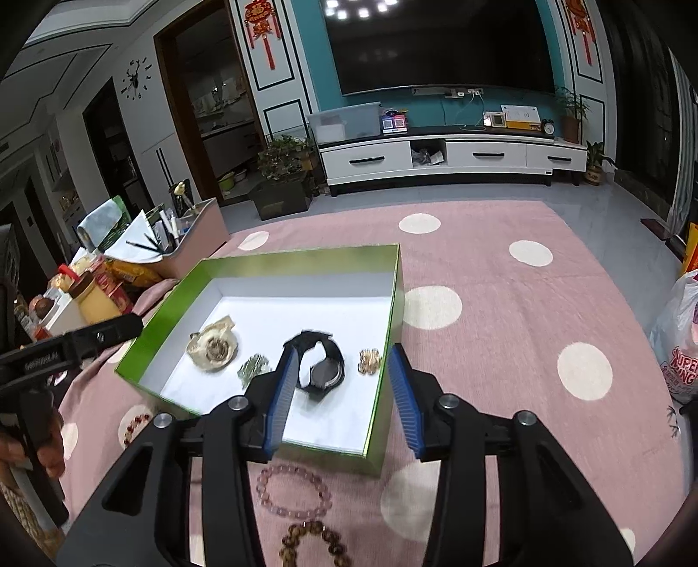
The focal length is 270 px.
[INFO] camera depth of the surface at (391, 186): 70.7 inches
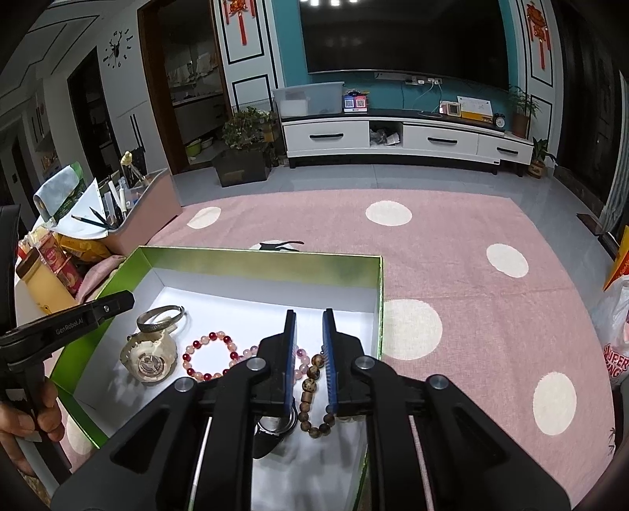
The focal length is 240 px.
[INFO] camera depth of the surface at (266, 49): 53.4 inches
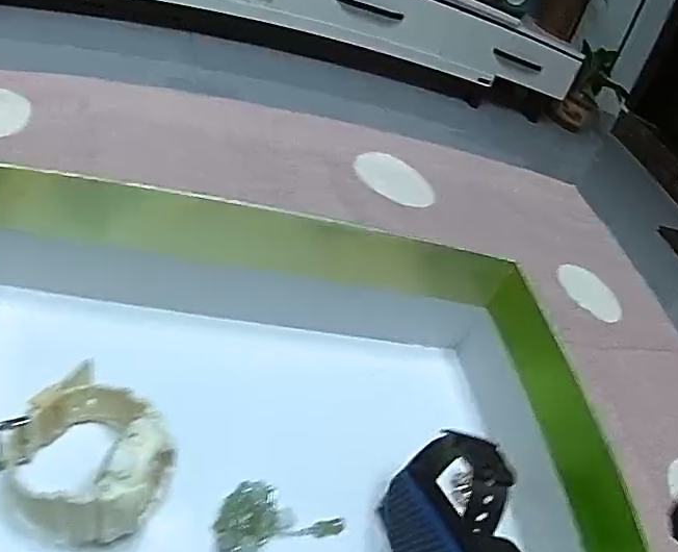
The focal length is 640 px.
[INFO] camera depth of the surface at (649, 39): 100.8 inches
